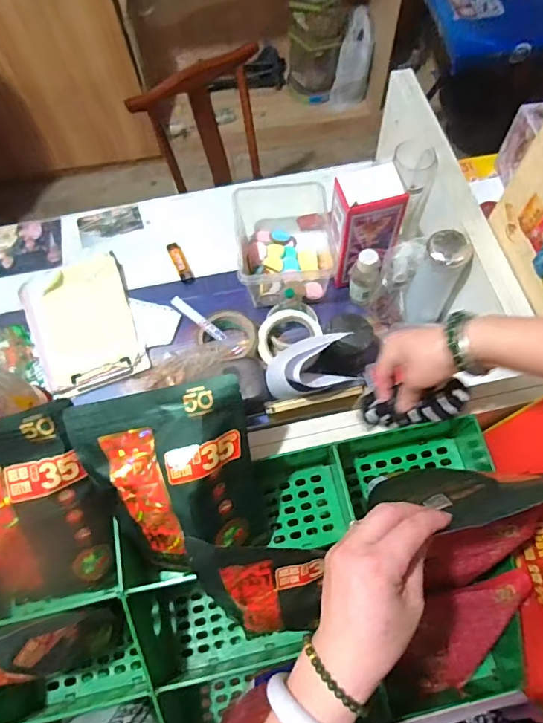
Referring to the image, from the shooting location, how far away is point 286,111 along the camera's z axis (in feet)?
6.106

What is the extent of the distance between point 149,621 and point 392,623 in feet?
1.222

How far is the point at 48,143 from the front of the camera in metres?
1.728

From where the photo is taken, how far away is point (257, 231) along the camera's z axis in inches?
33.20

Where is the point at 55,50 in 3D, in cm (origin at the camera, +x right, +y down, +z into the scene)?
(-66.9, -96.2, 153.1)

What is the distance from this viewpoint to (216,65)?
1.140 meters

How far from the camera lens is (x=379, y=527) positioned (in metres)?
0.310

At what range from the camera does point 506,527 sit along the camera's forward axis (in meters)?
0.401

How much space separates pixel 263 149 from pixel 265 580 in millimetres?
1665

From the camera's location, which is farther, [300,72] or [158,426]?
[300,72]

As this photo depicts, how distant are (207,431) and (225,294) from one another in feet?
1.401

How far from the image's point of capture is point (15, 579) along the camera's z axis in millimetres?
479

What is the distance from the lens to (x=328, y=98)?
1823 millimetres

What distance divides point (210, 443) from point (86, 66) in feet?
5.370

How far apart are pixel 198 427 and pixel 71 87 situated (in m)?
1.650

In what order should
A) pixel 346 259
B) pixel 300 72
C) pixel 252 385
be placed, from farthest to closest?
pixel 300 72, pixel 346 259, pixel 252 385

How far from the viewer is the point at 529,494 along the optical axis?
14.99 inches

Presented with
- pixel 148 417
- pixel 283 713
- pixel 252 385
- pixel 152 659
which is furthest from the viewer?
pixel 252 385

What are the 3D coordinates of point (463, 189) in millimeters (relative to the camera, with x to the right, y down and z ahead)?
(276, -245, 663)

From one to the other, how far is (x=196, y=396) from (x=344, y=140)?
171.7cm

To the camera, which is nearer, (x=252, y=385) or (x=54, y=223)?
(x=252, y=385)

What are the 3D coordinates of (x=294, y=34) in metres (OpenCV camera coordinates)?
(0.087, -1.142, 1.690)

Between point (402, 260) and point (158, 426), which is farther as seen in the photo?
point (402, 260)
